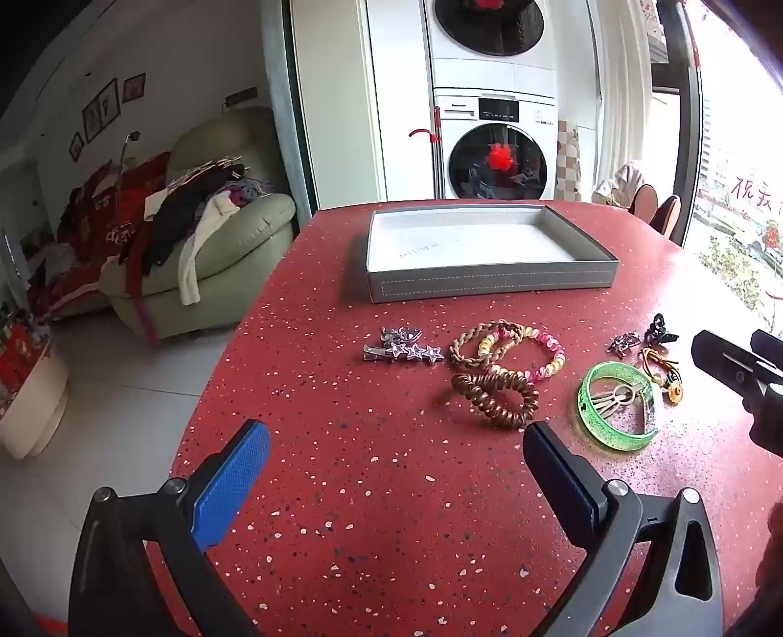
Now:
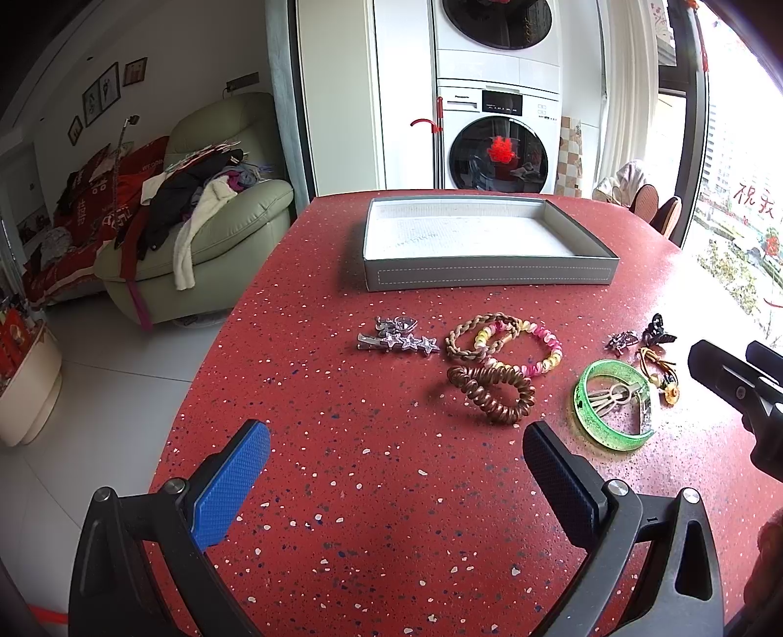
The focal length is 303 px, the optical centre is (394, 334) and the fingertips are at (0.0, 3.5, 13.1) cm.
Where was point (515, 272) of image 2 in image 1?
[517, 279]
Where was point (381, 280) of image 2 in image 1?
[385, 291]
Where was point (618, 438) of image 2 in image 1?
[623, 438]
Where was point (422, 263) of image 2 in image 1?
[425, 274]
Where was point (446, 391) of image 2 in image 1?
[452, 398]
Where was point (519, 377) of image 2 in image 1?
[523, 382]
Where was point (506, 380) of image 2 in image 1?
[510, 386]
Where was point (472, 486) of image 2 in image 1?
[479, 490]
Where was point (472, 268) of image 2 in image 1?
[474, 276]
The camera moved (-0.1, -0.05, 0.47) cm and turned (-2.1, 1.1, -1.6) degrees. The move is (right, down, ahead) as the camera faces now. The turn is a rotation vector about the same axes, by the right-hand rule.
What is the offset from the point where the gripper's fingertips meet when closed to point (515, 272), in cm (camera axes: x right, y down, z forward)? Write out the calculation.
In image 1: (517, 279)
Lens distortion: small
With the camera's turn undone = (517, 279) rotated by (2.1, -1.1, 1.6) degrees = (513, 271)
Disparity in x = 513 - 515 = -2 px, too small to triangulate
Estimated depth: about 28.3 cm
Right of the camera: about 12.2 cm
Down from the camera: about -6.3 cm
From the fingertips = (right, down, depth) - fingertips = (12.2, -6.3, 28.3) - (0.0, 3.5, 13.1) = (12.2, -9.8, 15.2) cm
Between the fingers? no
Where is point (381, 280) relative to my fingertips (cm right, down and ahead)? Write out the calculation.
In image 1: (385, 291)
Lens distortion: small
With the camera's turn undone = (385, 291) rotated by (2.1, -1.1, 1.6) degrees = (380, 279)
Disparity in x = 380 - 381 = -1 px, too small to triangulate
Estimated depth: about 28.9 cm
Right of the camera: about -1.3 cm
Down from the camera: about -5.3 cm
From the fingertips = (right, down, depth) - fingertips = (-1.3, -5.3, 28.9) - (0.0, 3.5, 13.1) = (-1.3, -8.8, 15.8) cm
Between the fingers? no
